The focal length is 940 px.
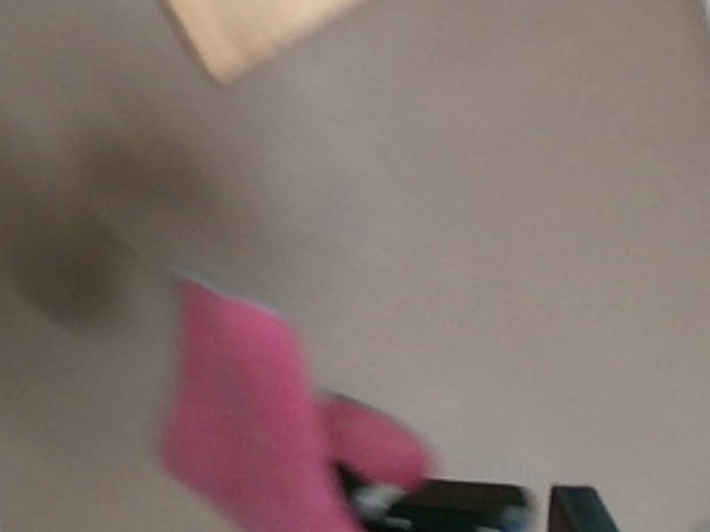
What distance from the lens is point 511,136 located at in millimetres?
673

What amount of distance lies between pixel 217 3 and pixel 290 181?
133 mm

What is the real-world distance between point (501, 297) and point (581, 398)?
162 mm

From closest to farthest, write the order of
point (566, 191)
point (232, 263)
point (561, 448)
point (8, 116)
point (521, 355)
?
point (8, 116), point (232, 263), point (566, 191), point (521, 355), point (561, 448)

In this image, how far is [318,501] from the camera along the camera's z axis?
415mm

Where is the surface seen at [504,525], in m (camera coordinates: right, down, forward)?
(0.062, 0.108, 0.402)

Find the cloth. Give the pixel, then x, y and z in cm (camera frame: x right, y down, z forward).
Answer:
(249,424), at (-4.7, 6.9, 42.0)

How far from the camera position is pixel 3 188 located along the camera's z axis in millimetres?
531

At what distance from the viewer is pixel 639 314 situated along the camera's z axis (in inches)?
32.48

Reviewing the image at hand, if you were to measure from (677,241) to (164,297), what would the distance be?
0.445 meters

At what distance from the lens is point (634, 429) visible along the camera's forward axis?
90.3 cm

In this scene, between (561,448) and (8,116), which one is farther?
(561,448)

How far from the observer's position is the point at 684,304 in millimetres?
848

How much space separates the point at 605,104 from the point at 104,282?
1.265ft

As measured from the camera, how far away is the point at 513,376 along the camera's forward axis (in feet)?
2.601

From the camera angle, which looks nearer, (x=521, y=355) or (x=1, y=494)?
(x=1, y=494)

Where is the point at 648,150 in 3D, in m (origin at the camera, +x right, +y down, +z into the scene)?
(0.233, -0.092, 0.740)

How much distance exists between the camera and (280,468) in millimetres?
415
